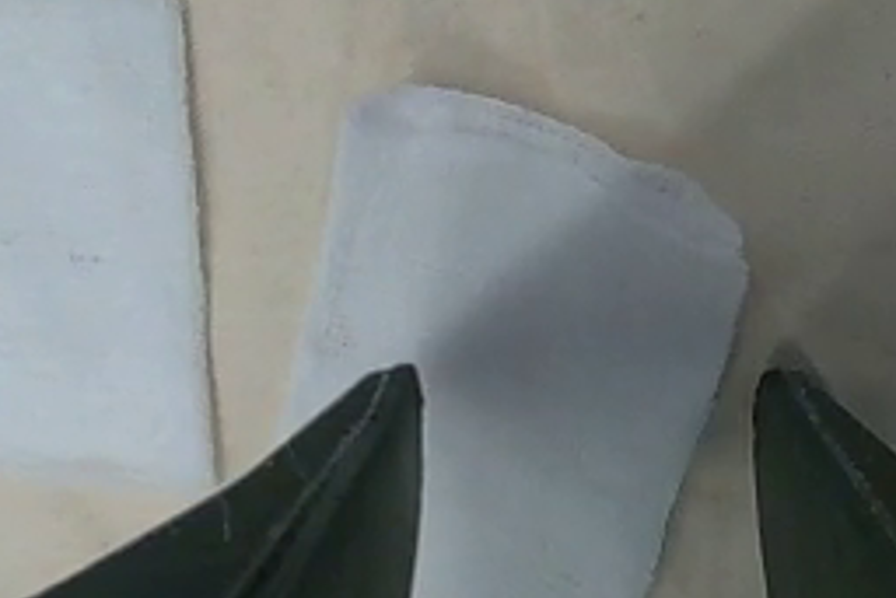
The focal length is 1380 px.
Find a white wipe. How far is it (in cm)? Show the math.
Position in the image: (558, 281)
Edges: (303, 341), (683, 473)
Span in pixels = √((683 - 303)² + (473 - 341)²) = 402 px
Real span ≈ 4.7 cm
Distance = focal length × real span / span in pixels = 1380 × 4.7 / 402 = 16.1 cm
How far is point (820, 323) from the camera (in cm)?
14.1
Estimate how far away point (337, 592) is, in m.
0.103
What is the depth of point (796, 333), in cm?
14.2
